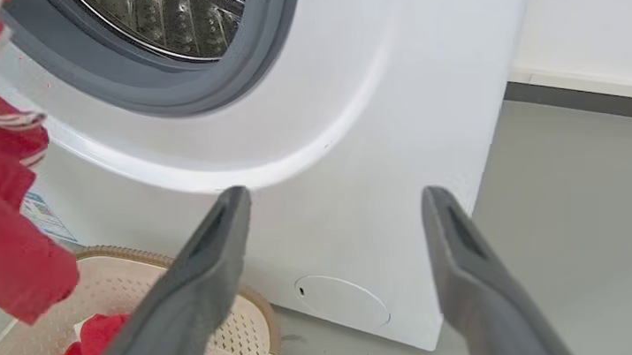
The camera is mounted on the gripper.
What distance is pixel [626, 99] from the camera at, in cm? 80 cm.
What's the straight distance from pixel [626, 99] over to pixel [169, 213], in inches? 33 in.
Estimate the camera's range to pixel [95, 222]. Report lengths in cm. 59 cm.
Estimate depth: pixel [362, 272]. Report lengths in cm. 45 cm.
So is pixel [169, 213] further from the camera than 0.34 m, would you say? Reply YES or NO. YES.
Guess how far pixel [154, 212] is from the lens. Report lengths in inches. 20 in.
